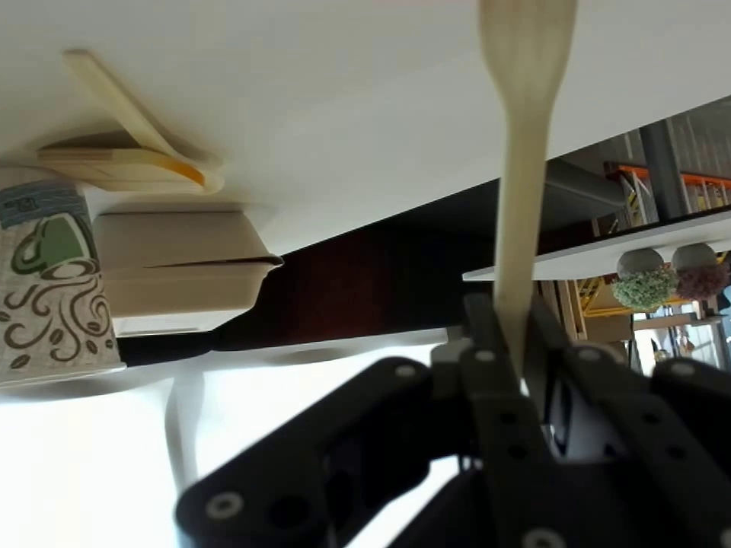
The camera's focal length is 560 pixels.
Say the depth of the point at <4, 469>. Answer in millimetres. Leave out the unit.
1131
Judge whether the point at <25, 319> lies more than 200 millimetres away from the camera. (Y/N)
Y.
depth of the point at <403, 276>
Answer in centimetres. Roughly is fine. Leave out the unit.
170
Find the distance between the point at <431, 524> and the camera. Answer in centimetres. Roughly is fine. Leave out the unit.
8
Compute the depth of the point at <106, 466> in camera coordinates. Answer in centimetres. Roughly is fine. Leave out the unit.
127
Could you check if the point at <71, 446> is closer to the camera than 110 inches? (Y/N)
Y.
